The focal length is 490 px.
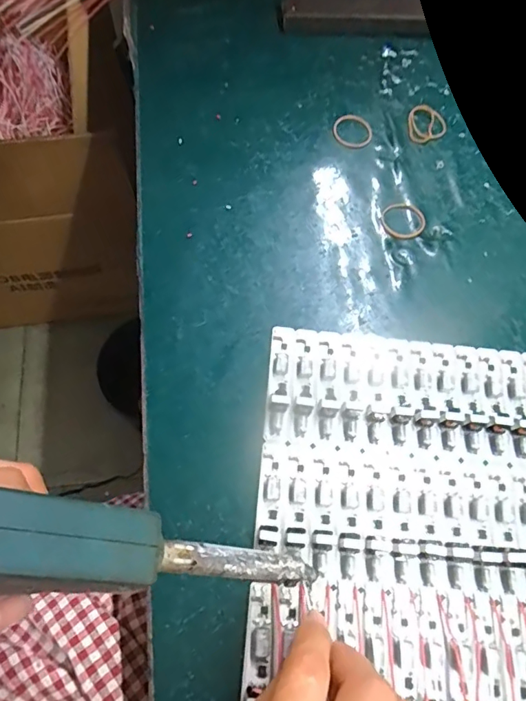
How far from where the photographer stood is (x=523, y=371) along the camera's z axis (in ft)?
1.03

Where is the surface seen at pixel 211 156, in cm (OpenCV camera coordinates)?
(-3.8, -14.4, 36.3)

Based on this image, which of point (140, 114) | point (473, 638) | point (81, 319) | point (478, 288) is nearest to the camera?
point (473, 638)

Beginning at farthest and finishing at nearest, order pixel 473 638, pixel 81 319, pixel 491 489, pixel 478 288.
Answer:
pixel 81 319 → pixel 478 288 → pixel 491 489 → pixel 473 638

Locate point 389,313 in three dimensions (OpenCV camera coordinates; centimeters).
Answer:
(8.5, -2.5, 32.7)

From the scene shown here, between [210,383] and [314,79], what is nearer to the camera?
[210,383]

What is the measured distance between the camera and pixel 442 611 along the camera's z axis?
0.26m

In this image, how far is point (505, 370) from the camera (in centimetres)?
31.2

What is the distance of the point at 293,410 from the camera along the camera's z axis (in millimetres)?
293

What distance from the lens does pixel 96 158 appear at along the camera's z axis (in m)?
0.66

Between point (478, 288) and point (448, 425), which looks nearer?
point (448, 425)

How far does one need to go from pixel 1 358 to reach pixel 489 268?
1.01m

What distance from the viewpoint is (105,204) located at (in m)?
0.76

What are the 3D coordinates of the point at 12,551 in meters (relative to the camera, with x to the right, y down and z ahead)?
(-0.078, 0.062, 0.151)

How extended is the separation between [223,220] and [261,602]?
244 millimetres

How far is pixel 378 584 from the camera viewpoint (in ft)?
0.87

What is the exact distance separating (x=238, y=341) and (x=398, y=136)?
215mm

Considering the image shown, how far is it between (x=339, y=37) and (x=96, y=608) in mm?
479

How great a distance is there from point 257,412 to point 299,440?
30 millimetres

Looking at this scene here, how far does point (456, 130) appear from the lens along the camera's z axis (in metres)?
0.39

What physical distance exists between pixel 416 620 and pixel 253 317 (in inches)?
7.75

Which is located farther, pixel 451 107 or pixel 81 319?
pixel 81 319

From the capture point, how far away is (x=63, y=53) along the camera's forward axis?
2.426ft
